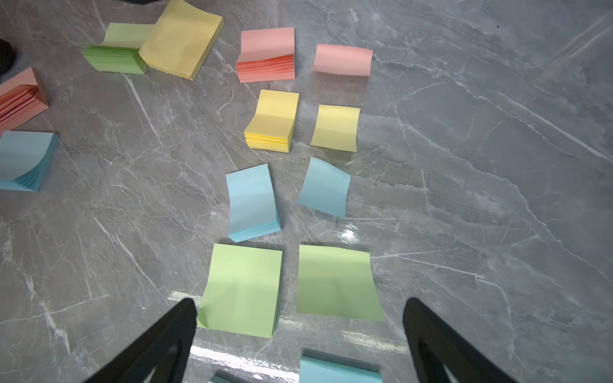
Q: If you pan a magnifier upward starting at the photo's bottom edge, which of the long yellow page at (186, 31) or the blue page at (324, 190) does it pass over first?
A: The blue page
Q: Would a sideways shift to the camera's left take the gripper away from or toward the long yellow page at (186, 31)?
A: Toward
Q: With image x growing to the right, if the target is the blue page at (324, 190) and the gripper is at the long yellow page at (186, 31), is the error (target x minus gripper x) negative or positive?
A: Positive
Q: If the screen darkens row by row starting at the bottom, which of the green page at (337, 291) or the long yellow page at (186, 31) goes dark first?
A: The green page
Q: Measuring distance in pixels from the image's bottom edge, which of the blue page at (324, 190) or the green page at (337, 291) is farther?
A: The blue page
